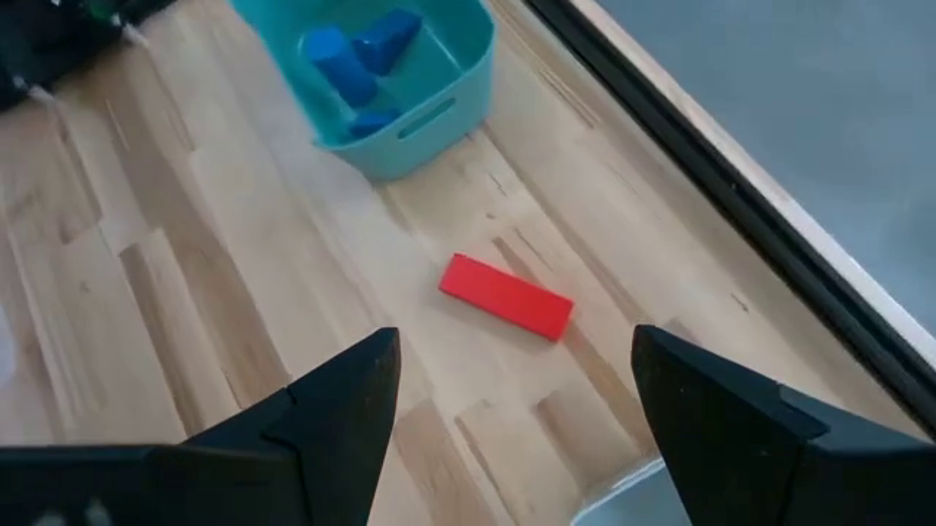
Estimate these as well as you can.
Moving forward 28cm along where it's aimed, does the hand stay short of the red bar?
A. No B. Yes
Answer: A
